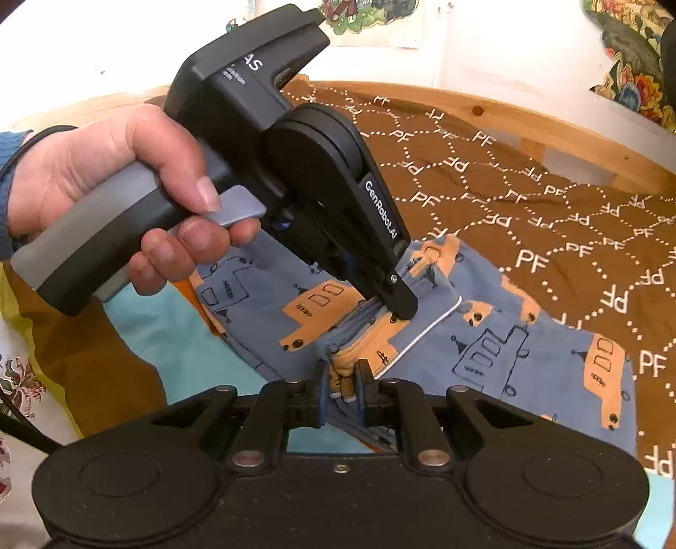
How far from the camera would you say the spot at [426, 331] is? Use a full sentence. By my estimate, the spot at [426, 331] is 20 centimetres from the camera.
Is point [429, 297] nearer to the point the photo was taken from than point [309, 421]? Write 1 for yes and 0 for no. 0
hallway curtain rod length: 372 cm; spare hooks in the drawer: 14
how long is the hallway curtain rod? 372 cm
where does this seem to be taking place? it looks like a bed with a wooden frame, covered in colorful bedding.
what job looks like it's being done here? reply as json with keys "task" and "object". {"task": "folding or handling fabric with grippers", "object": "blue cloth with orange vehicle prints"}
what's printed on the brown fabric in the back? it has white letters that look like pf, with dotted white lines between them.
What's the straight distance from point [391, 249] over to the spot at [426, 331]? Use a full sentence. Measured in 3D, the distance from point [391, 249] to the spot at [426, 331] is 8 centimetres.
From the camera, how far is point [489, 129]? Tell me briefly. Point [489, 129] appears at a camera distance of 45 centimetres.
